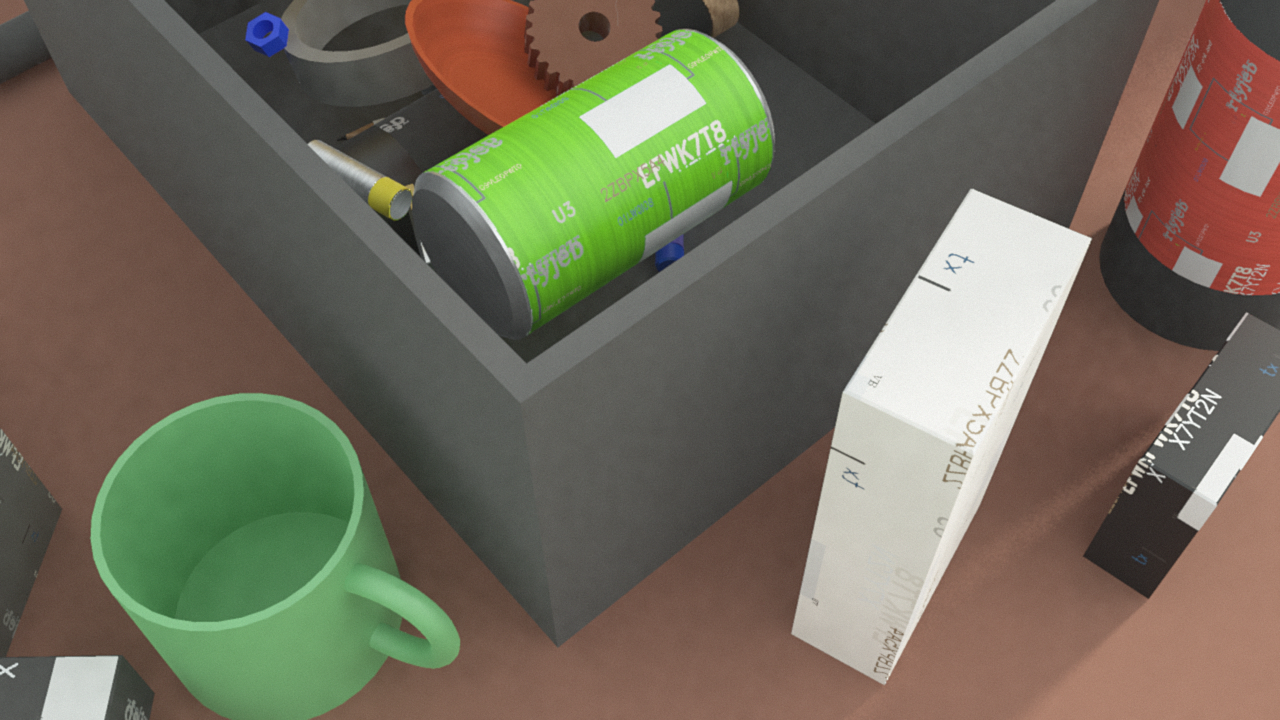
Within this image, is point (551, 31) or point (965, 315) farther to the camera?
point (551, 31)

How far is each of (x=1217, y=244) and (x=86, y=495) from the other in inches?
18.46

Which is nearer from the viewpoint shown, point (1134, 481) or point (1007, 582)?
point (1134, 481)

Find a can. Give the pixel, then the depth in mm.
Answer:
[594,181], 441 mm

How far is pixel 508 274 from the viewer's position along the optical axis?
16.90 inches

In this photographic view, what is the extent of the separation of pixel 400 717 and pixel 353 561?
3.16 inches

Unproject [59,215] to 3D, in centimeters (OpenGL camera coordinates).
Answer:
(-27.6, 6.9, -62.6)

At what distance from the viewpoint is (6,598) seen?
0.50m

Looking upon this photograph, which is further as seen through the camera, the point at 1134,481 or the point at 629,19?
the point at 629,19

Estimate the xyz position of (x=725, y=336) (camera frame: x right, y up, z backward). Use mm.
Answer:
(27, 8, -422)

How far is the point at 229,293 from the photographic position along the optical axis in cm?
59.8

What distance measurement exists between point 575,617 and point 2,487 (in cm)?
21.8

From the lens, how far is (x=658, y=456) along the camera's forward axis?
44.8 centimetres

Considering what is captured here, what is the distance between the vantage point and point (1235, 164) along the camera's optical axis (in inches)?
19.49

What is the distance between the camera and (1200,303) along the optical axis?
0.55 metres

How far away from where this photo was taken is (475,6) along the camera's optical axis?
1.883 feet

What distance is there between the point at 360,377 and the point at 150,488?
0.09m

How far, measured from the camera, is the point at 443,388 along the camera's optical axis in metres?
0.42

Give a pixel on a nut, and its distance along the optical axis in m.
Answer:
[261,29], 0.600 m
